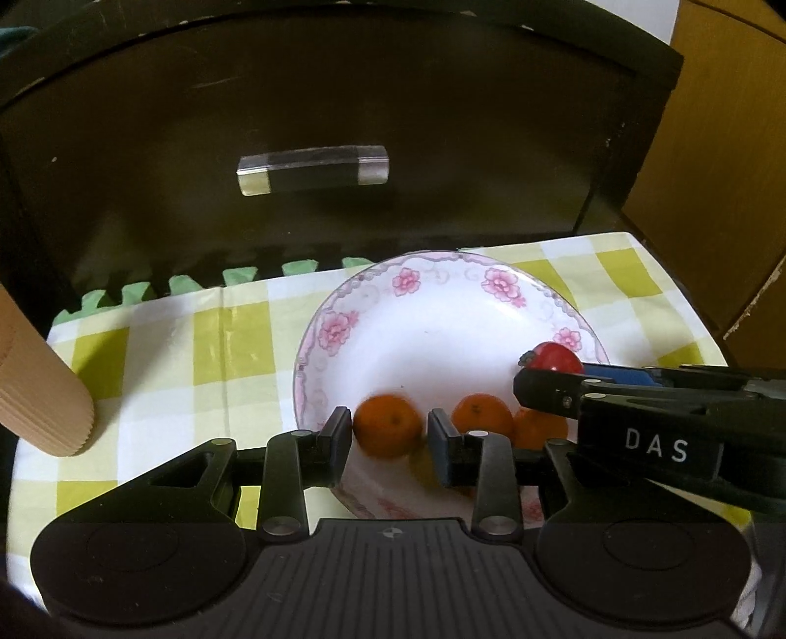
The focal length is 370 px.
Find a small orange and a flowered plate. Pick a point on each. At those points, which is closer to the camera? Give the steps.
Small orange: pixel (386, 424), depth ≈ 14.1 cm
Flowered plate: pixel (435, 329), depth ≈ 23.3 cm
Comparison: 14.1 < 23.3
Closer to the camera: small orange
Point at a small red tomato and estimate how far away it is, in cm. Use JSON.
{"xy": [549, 356], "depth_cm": 16.8}
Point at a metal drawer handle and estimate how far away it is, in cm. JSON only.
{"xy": [323, 167], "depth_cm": 19.5}
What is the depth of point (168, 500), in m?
0.061
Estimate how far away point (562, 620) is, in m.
0.036
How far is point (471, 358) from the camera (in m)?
0.225
